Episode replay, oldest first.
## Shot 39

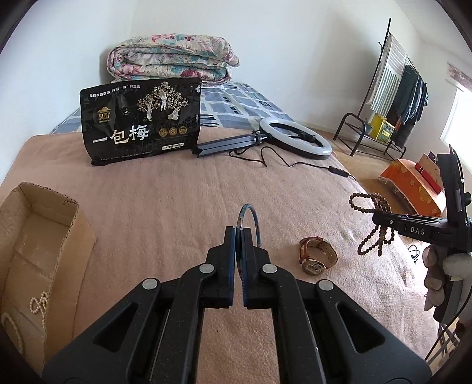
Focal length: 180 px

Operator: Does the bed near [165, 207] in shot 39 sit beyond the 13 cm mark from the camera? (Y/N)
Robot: Y
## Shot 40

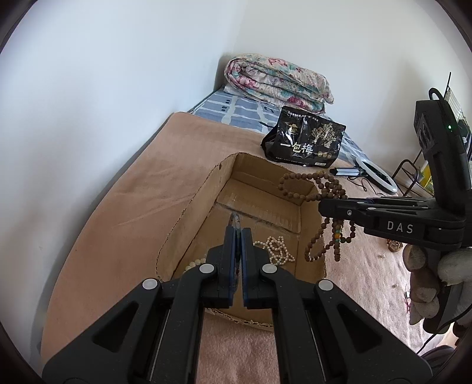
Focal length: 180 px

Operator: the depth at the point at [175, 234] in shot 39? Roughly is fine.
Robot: approximately 22 cm
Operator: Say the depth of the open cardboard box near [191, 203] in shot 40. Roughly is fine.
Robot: approximately 22 cm
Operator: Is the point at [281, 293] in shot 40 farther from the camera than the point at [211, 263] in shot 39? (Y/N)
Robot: N
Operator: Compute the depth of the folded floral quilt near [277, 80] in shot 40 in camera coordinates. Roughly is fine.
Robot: approximately 99 cm
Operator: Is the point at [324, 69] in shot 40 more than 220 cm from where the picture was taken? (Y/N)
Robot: N
